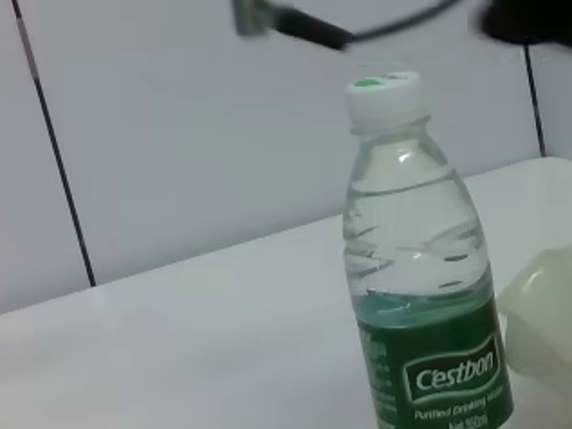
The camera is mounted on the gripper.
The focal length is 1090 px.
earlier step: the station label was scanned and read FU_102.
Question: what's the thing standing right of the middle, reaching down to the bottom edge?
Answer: a plastic water bottle

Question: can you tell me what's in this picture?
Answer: a clear plastic bottle with a green label and white cap stands on a white surface in front of a pale panelled wall, with a blurry dark cable-like thing at the top and part of a pale object at the right edge.

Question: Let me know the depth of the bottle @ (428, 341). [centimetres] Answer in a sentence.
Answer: The bottle @ (428, 341) has a depth from the camera of 44 centimetres.

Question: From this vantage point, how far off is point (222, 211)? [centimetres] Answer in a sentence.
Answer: From the look of it, point (222, 211) is 91 centimetres from the camera.

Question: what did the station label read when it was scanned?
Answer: the station label read FU_102.

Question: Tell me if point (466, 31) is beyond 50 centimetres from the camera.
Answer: yes

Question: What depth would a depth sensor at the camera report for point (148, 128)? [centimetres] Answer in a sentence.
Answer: Relative to the camera, point (148, 128) sits at a depth of 88 centimetres.

